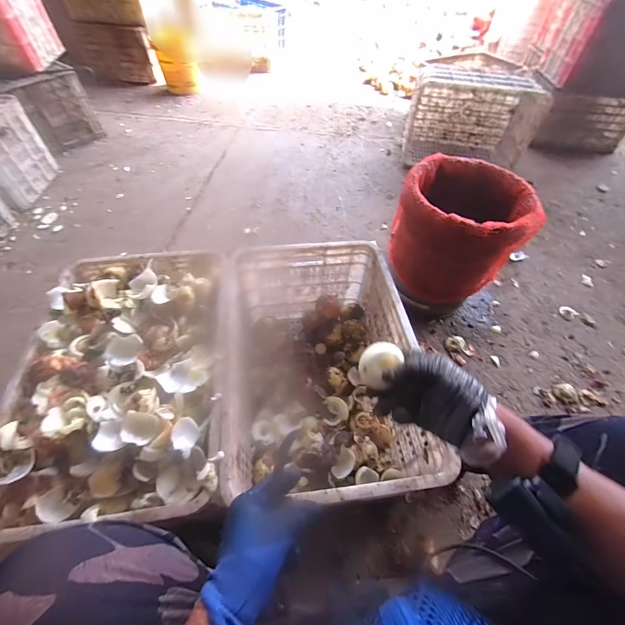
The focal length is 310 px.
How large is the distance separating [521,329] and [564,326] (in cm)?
14.4

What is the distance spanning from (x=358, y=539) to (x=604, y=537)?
0.469 meters

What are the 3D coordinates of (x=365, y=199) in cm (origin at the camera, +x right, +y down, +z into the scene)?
(22.9, -49.3, 133.1)

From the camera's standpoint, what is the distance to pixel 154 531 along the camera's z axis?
0.379 meters

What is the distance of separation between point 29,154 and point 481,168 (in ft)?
5.672

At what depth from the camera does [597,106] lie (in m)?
1.483

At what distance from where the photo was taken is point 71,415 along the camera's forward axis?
0.493m

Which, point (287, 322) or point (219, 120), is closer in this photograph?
point (287, 322)

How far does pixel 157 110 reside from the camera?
6.106 feet

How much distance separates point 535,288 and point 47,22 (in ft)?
7.941

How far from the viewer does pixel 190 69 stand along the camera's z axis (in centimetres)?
202.3

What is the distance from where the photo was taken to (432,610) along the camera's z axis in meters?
0.234

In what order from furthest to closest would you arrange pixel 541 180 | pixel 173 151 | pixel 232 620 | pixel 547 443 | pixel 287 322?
pixel 173 151 > pixel 541 180 > pixel 287 322 > pixel 547 443 > pixel 232 620

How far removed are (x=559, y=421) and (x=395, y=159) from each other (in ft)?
4.494

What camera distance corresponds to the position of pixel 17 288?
996 millimetres

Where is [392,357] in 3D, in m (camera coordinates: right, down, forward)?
(0.097, 0.055, 0.370)

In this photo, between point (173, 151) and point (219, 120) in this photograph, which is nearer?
point (173, 151)

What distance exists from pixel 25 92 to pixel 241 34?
4.618ft

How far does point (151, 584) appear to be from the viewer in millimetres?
303

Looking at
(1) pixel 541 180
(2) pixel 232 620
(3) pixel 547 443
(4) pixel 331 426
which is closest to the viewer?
(2) pixel 232 620

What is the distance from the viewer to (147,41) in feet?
6.347

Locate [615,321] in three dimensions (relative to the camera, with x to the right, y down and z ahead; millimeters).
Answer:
(960, 28, 966)

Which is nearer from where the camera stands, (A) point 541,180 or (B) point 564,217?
(B) point 564,217
